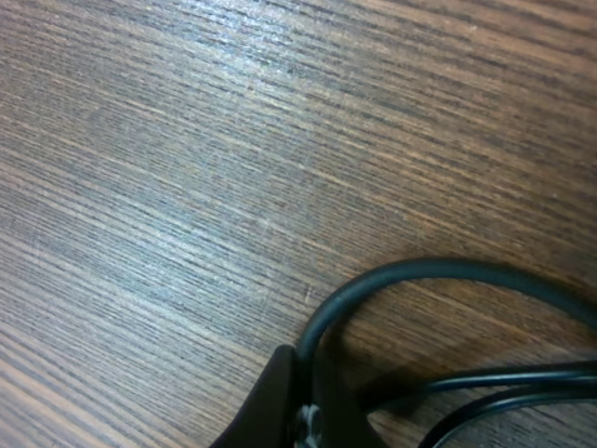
What is the distance between the camera and the spot at pixel (46, 387) (metres)? 0.134 m
At what distance from the camera does the spot at pixel (113, 73) appear (metres)? 0.095 m
What's the spatial distance between the spot at pixel (571, 362) and the spot at pixel (253, 31) (metres)? 0.092 m
How far is the spot at pixel (571, 362) from me, looking through this camera (metres)? 0.079 m
